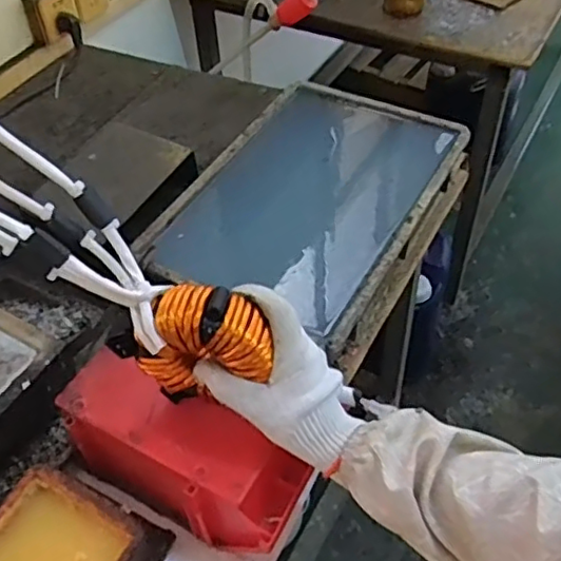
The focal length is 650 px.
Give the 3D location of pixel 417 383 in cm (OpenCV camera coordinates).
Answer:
(33.0, 24.8, 160.4)

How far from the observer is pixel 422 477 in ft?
1.535

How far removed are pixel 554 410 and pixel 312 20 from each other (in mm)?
1018

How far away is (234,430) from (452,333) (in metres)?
1.228

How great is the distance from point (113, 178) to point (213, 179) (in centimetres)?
14.0

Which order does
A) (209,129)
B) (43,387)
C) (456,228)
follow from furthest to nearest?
(456,228) → (209,129) → (43,387)

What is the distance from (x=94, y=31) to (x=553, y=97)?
5.461ft

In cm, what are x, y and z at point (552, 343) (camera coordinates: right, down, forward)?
(68.1, 15.7, 166.9)

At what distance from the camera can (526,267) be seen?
6.024ft

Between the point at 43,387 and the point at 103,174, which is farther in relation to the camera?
the point at 103,174

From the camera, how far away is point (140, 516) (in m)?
0.644

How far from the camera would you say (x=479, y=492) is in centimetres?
44.8

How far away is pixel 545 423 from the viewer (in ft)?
4.941

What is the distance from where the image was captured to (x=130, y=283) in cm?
52.1

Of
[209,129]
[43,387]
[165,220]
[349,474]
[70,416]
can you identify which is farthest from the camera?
[209,129]

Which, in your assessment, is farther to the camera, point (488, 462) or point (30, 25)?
point (30, 25)

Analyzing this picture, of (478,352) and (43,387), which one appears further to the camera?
(478,352)

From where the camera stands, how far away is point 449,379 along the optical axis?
162.4 cm

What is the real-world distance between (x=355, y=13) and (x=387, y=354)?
2.370ft

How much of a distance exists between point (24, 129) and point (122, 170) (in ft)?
1.094

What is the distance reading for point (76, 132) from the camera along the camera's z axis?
1107mm

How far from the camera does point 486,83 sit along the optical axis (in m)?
1.298

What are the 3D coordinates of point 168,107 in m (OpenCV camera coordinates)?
(-0.198, -0.306, 1.140)
